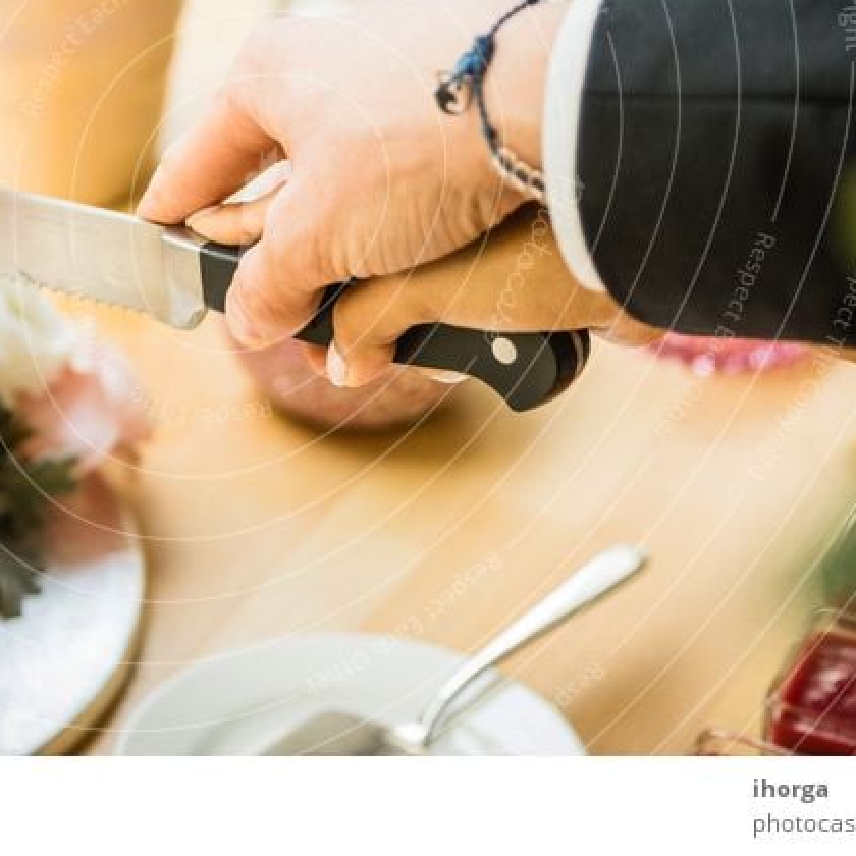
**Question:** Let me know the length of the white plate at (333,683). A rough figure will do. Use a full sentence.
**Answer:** The physical length of the white plate at (333,683) comes to roughly 14 cm.

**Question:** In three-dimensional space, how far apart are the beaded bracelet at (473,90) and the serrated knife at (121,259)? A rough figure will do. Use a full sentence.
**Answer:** From the beaded bracelet at (473,90) to the serrated knife at (121,259) it is 12 cm.

